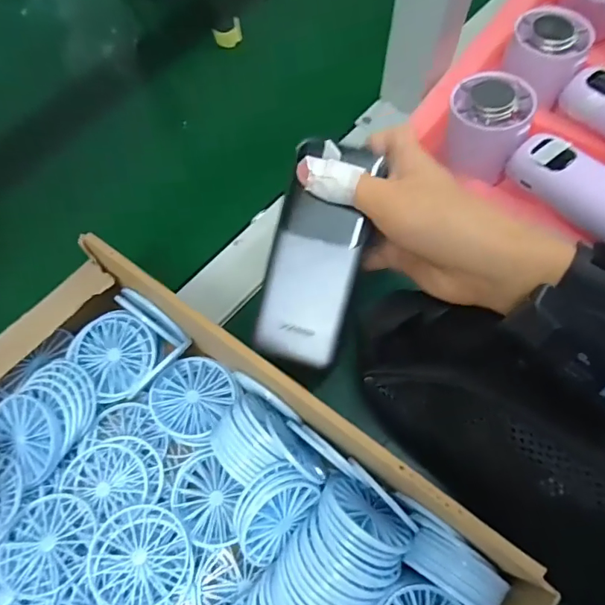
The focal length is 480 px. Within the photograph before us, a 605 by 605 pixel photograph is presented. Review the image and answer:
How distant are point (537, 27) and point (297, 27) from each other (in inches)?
11.95

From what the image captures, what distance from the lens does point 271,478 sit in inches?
9.70

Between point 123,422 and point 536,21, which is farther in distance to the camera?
point 536,21

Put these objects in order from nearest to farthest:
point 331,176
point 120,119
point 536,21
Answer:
point 331,176, point 536,21, point 120,119

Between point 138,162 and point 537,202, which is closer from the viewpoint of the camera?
point 537,202

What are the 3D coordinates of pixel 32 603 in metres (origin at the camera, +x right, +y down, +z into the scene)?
(-0.139, 0.155, 0.237)

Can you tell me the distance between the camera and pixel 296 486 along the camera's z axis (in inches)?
9.92

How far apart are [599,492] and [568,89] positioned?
278mm

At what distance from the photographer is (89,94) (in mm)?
506

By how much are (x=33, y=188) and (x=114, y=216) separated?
88 millimetres

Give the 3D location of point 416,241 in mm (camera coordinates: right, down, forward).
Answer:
(61, -32, 257)

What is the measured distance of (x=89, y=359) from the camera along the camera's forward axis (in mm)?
295

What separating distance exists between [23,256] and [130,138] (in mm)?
176

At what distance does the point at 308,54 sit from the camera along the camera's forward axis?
1.896ft

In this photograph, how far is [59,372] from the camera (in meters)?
0.290

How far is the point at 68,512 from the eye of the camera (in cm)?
26.2

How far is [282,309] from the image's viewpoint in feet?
0.914

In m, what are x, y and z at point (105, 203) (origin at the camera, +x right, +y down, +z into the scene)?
(-0.224, -0.112, 0.552)

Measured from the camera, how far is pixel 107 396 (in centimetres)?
28.8

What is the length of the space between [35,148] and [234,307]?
0.298 metres

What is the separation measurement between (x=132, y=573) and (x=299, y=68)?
1.808 ft

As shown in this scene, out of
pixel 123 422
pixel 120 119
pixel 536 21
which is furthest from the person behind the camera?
pixel 120 119
